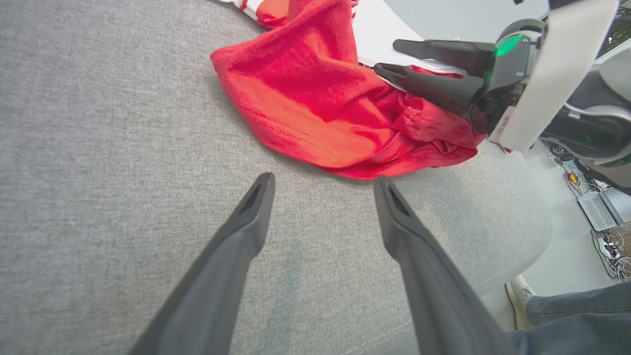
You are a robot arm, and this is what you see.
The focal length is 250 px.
Question: Please report the distance between the lens and the surface at (x=162, y=100). Report lengths in mm. Digits only.
Answer: 129

Question: Distance of the surface at (x=331, y=30) from the lens (mm)? Digits only.
Answer: 139

Question: What is the depth value of the surface at (x=271, y=37) (mm)? Digits only.
Answer: 129

Question: If you stretched a string from the surface at (x=271, y=37) straight to the surface at (x=286, y=241), how long would it be (mm)? Digits only.
Answer: 111

Question: What's the depth of the surface at (x=286, y=241) in this frame (mm)? Digits only.
Answer: 142

Question: what's the real distance the surface at (x=331, y=30) to the surface at (x=188, y=70)
Report lengths in mm. Digits only.
Answer: 86

